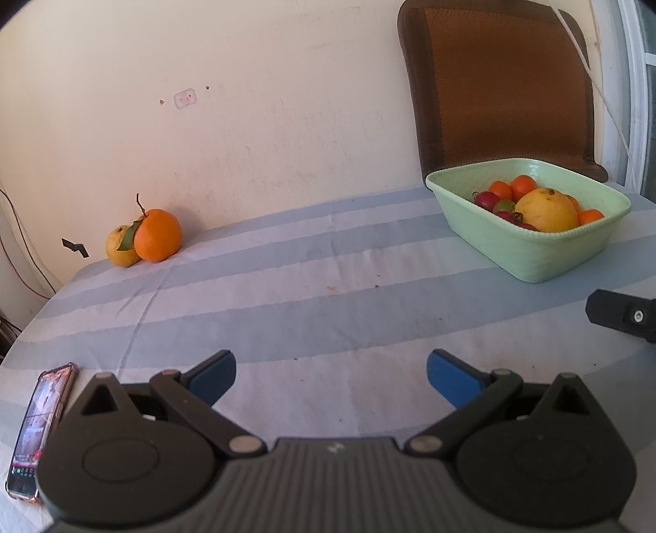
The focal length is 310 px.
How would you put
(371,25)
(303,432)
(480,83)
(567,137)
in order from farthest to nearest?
1. (567,137)
2. (480,83)
3. (371,25)
4. (303,432)

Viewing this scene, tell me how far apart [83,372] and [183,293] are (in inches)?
5.72

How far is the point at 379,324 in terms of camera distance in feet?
0.679

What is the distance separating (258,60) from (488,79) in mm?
327

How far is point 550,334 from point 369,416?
12.8cm

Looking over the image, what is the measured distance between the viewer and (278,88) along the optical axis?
14.01 inches

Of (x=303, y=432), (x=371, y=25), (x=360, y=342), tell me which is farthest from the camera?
(x=371, y=25)

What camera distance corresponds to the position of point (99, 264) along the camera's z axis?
18.20 inches

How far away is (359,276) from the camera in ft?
0.851

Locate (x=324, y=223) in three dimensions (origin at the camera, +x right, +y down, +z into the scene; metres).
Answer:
(-0.015, -0.071, 0.379)

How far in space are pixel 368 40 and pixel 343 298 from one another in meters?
0.353

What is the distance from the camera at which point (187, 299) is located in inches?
11.33

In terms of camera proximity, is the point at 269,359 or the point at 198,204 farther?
the point at 198,204

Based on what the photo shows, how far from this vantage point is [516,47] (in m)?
0.292

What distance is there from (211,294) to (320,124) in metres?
0.277

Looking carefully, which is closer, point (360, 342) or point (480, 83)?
point (360, 342)

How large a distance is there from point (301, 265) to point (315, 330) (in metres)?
0.095

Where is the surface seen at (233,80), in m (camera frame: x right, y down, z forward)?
(-0.142, -0.278, 0.341)

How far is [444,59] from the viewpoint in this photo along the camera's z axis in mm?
316

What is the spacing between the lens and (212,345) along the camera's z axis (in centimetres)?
22.3

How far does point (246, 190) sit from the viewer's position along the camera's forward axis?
44.1 centimetres

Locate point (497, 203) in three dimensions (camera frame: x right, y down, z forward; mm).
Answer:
(157, -75, 260)
